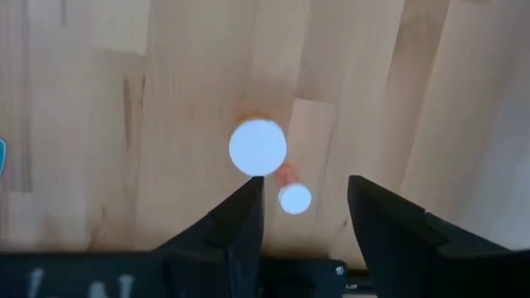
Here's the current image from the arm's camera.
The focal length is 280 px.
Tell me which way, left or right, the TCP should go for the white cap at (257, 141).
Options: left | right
left
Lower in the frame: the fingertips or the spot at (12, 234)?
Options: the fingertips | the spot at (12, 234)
the spot at (12, 234)
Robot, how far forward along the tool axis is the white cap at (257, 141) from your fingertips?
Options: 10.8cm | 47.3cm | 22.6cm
10.8cm
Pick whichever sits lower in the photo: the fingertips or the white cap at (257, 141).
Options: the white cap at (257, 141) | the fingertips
the fingertips
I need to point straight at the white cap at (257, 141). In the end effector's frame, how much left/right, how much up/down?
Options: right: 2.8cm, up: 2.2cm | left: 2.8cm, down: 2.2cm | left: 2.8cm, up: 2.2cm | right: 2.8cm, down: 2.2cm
left: 2.8cm, down: 2.2cm
